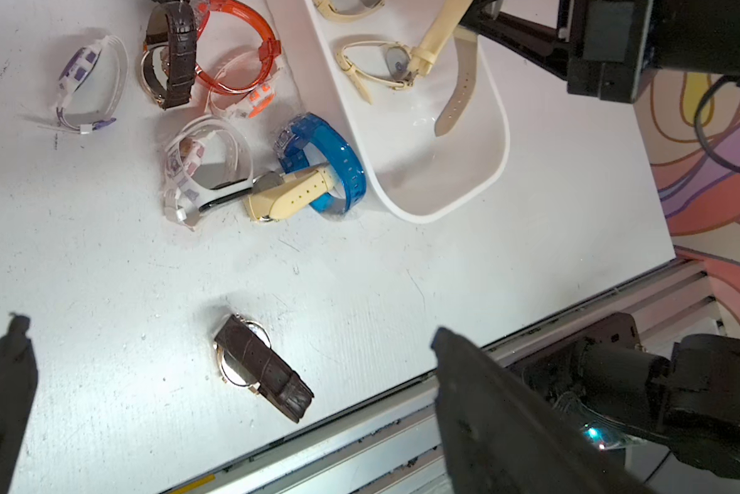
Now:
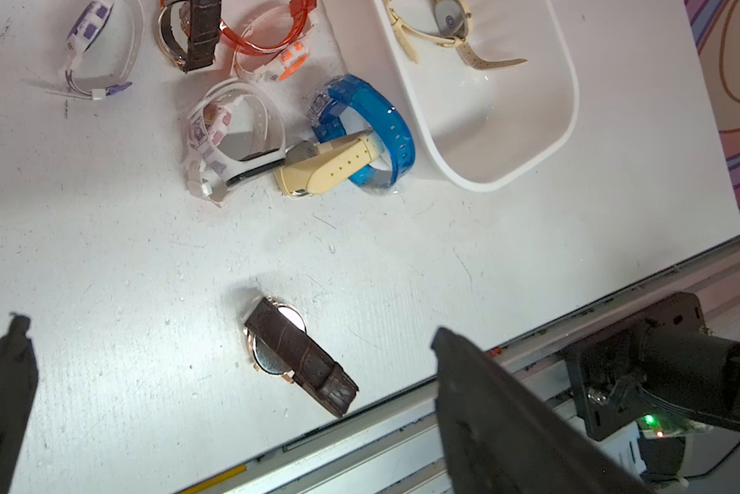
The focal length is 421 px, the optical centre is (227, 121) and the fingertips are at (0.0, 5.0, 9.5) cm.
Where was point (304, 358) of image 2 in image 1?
[265, 367]
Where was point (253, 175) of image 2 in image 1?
[223, 202]
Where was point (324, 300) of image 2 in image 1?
[288, 317]
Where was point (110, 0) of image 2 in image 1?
[98, 46]
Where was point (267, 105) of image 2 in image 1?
[237, 139]
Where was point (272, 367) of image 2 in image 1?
[239, 379]
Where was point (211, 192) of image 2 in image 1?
[186, 217]
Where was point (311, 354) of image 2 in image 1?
[272, 363]
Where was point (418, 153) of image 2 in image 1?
[367, 184]
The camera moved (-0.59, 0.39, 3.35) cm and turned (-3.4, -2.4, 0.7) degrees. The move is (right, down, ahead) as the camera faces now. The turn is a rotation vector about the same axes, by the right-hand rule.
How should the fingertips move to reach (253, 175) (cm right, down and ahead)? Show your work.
In image 1: (223, 202)
Lens distortion: small, but non-square pixels can throw off triangulation
Estimated depth ~ 24.5 cm
Right of the camera ~ 1.5 cm
Down from the camera ~ 2.9 cm
Offset = (right, down, depth) - fingertips = (1.5, 2.9, 24.5) - (0.0, 5.0, 9.5) = (1.5, -2.1, 15.0) cm
Would the fingertips close on that exact spot? no
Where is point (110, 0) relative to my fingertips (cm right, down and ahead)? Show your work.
In image 1: (98, 46)
Lens distortion: small, but non-square pixels can throw off triangulation
Estimated depth ~ 24.2 cm
Right of the camera ~ -6.8 cm
Down from the camera ~ -6.5 cm
Offset = (right, down, depth) - fingertips = (-6.8, -6.5, 24.2) - (0.0, 5.0, 9.5) = (-6.8, -11.5, 14.7) cm
Would the fingertips close on that exact spot? no
